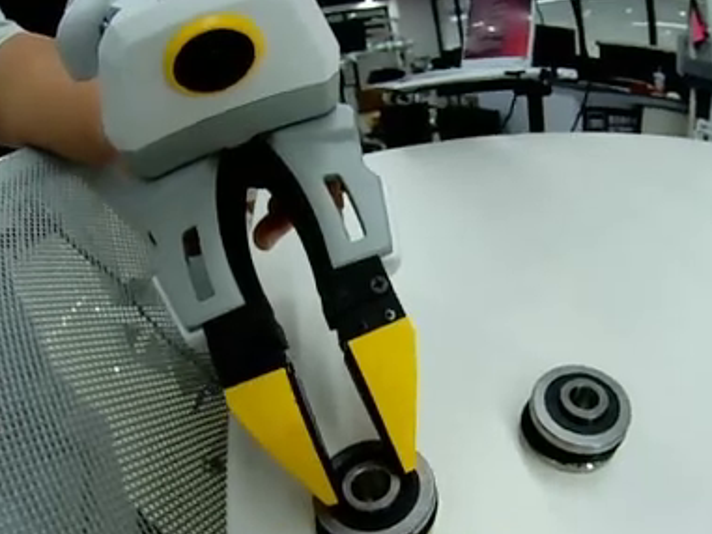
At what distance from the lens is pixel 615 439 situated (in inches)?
4.23

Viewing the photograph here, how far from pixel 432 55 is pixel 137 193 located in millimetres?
5185

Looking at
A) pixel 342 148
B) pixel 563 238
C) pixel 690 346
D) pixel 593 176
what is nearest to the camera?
pixel 342 148

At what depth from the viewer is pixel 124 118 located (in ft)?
0.312

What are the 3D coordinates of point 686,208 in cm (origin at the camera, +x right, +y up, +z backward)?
(33.7, 8.5, -30.5)

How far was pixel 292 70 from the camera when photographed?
0.347 ft

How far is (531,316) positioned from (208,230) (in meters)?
0.167

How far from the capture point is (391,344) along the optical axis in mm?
116

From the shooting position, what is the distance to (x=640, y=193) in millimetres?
340

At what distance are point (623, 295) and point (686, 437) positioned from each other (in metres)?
0.105

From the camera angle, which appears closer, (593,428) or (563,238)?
(593,428)

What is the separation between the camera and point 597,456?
0.110 metres

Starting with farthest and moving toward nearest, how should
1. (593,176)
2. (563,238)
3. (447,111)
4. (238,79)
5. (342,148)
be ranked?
(447,111)
(593,176)
(563,238)
(342,148)
(238,79)

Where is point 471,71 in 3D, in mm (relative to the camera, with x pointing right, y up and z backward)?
(177, 327, -571)

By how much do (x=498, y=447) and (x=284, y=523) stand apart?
3.50 inches

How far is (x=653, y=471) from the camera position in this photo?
10.6cm

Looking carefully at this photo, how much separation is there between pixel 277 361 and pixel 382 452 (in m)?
0.051

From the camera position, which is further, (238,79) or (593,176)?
(593,176)

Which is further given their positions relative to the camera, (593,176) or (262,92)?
(593,176)

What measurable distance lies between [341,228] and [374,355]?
0.041m

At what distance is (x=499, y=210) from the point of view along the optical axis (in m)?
0.327

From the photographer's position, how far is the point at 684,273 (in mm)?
211

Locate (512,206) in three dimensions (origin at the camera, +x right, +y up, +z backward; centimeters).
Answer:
(13.8, 5.9, -33.3)
